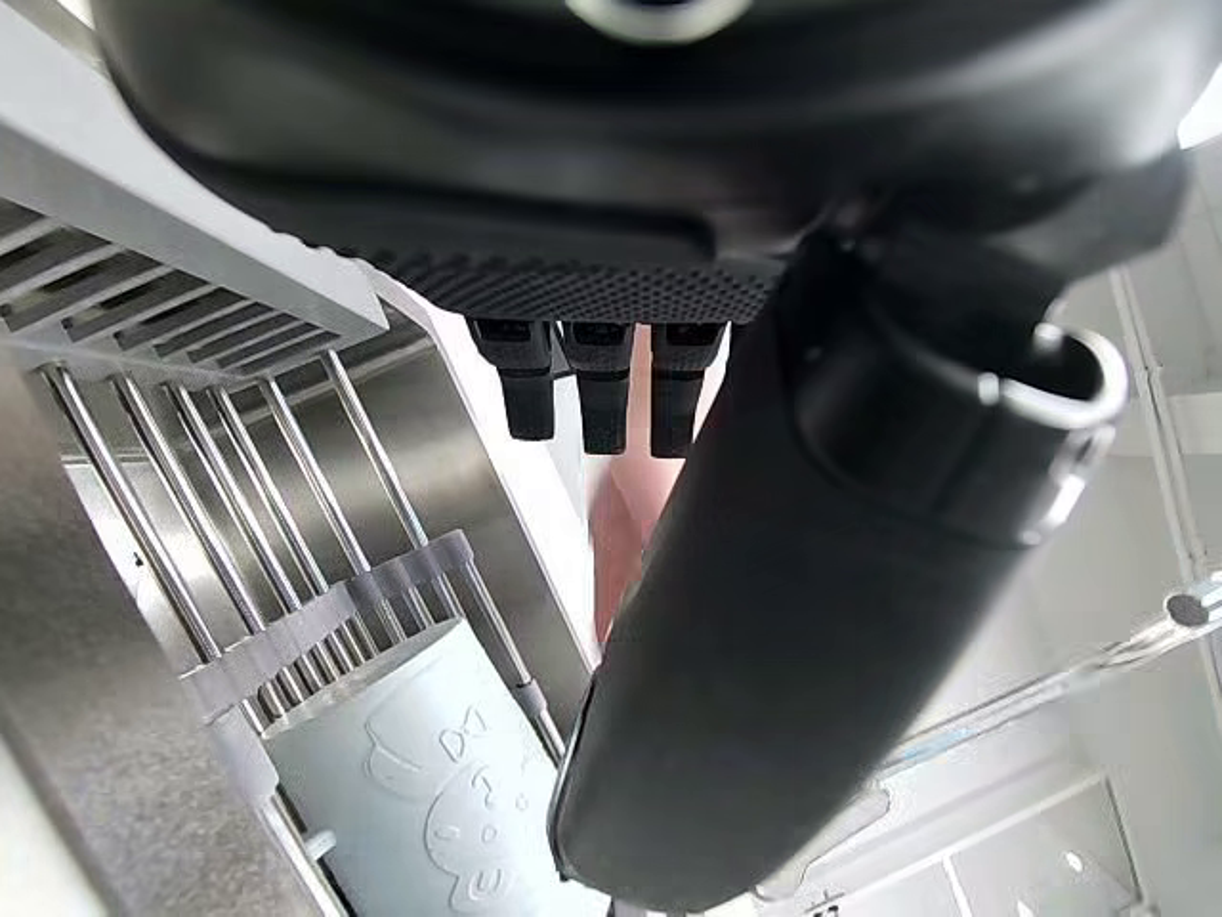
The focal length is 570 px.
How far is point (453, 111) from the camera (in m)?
0.04
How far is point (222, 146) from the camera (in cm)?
4.4
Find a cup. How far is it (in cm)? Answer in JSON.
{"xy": [430, 803], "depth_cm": 18.5}
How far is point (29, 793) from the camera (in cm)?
7.0
